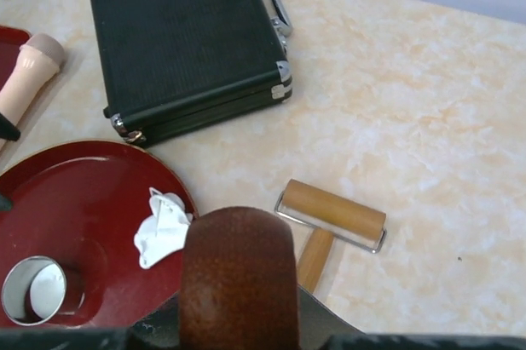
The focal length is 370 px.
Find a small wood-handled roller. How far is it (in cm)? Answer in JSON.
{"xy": [320, 204], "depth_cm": 38.0}
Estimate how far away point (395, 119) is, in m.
0.433
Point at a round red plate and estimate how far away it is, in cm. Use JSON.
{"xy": [77, 187], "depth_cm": 44.3}
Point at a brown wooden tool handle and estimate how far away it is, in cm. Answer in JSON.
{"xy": [313, 260], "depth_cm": 36.0}
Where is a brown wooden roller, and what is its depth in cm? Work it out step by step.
Position in the image: (237, 295)
Edges: (179, 305), (296, 301)
Size in the image = sqrt((296 - 179)^2 + (305 - 301)^2) = 117 px
Physical size ≈ 2.3 cm
Distance from the camera = focal length * physical size / size in the image = 370 * 2.3 / 117 = 7.3 cm
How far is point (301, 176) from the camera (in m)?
0.421
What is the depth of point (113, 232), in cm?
41.7
